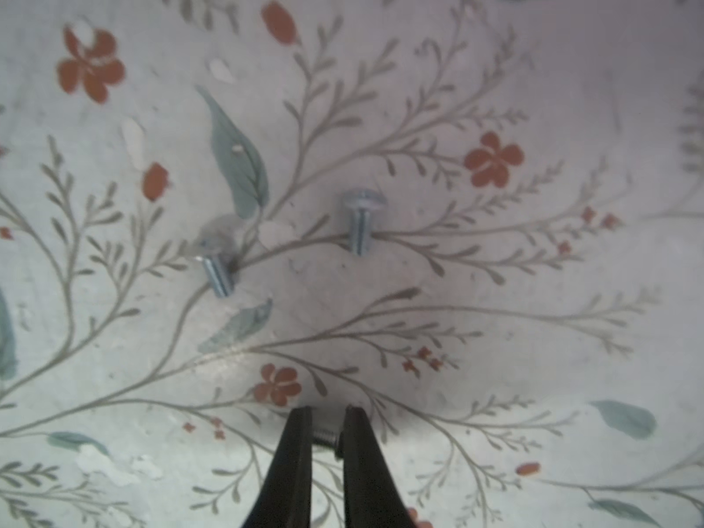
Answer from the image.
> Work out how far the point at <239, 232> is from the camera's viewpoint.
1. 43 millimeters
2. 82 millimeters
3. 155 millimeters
2
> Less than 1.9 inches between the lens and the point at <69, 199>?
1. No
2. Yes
1
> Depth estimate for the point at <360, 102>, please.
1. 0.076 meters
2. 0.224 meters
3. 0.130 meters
1
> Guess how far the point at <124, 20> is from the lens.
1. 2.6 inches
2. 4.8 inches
1
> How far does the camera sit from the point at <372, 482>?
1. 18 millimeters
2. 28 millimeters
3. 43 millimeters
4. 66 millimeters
4
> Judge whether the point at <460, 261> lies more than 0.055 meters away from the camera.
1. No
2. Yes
2
